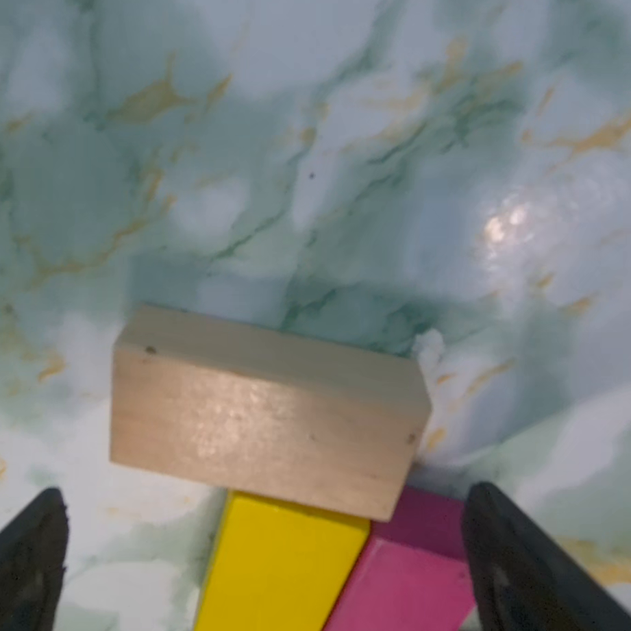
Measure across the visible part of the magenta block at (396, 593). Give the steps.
Real size ≈ 2.8 cm
Edge pixels: (352, 572), (461, 624)
Apparent size = sqrt((461 - 352)^2 + (624 - 572)^2) = 121 px
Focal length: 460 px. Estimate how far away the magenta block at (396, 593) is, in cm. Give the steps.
Distance = focal length * real size / apparent size = 460 * 2.8 / 121 = 10.6 cm
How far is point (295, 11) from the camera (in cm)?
7.4
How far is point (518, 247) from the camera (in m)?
0.086
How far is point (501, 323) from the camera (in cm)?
9.2
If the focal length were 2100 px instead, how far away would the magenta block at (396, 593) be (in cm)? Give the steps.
Distance = focal length * real size / apparent size = 2100 * 2.8 / 121 = 48.6 cm
